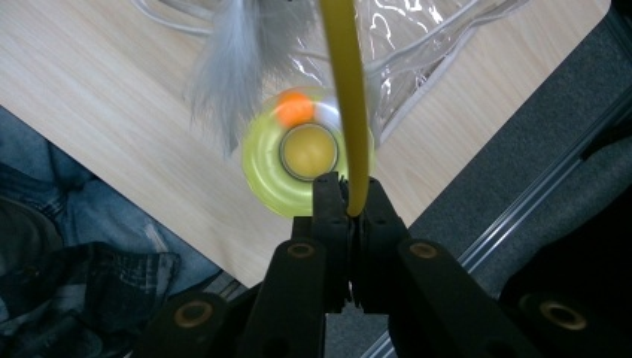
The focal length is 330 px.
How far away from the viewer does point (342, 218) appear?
0.280 ft

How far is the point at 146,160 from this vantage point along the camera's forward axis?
38.0 centimetres

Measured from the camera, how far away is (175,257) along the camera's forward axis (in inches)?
16.80

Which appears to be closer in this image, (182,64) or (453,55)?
(182,64)

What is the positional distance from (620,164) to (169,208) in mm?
1585

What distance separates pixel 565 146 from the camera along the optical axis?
1173 millimetres

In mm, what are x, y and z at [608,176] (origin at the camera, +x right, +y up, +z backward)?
(1124, 7, -1232)

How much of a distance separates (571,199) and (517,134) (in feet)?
1.182

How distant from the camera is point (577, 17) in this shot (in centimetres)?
41.9

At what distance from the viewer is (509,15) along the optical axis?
0.406 meters

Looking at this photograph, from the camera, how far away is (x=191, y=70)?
36.8cm

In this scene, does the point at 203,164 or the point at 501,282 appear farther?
the point at 501,282

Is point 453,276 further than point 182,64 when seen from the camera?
No

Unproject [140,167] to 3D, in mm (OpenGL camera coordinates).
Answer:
(-206, 13, -380)

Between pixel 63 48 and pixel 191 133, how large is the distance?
15.7cm

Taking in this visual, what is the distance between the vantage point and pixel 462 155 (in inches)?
17.04

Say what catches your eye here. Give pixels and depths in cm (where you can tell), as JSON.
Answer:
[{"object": "thin yellow rod", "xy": [343, 73]}, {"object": "metal rail", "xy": [522, 208], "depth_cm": 120.0}, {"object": "clear plastic bag", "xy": [418, 45]}, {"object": "orange ball", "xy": [295, 108], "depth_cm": 18.1}, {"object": "grey feather", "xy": [222, 67]}]

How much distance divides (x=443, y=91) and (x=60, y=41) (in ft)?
1.458
